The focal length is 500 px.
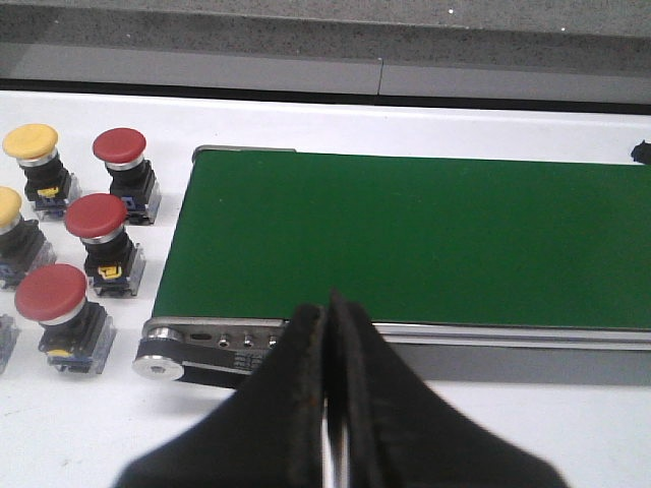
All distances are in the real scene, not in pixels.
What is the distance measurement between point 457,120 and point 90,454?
0.450 metres

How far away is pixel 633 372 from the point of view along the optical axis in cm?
34.8

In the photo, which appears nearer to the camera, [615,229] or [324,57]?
[615,229]

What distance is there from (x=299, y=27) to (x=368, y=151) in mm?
137

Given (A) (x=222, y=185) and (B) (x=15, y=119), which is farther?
(B) (x=15, y=119)

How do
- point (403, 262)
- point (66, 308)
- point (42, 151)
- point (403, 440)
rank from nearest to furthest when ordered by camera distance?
1. point (403, 440)
2. point (66, 308)
3. point (403, 262)
4. point (42, 151)

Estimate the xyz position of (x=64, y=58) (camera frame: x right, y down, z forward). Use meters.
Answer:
(-0.269, -0.168, 0.517)

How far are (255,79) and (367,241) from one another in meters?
0.285

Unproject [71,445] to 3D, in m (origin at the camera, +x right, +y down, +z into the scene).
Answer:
(-0.153, 0.134, 0.301)

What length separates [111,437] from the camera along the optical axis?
306 millimetres

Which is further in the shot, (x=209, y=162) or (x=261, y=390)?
(x=209, y=162)

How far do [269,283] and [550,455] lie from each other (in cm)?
20.3

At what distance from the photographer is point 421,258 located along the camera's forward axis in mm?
323

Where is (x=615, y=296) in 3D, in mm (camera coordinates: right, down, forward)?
(178, 46, 309)

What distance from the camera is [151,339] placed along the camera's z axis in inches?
10.76

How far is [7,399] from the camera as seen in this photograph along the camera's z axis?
0.319m

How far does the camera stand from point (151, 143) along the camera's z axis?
49.1cm

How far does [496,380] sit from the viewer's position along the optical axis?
1.117 feet

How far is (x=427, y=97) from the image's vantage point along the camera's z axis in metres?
0.558

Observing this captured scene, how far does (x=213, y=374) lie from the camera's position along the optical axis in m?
0.287

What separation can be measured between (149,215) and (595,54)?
18.22 inches

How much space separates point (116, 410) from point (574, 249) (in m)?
0.314

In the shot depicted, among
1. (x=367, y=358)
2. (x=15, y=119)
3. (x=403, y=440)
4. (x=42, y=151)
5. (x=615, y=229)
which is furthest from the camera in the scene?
(x=15, y=119)
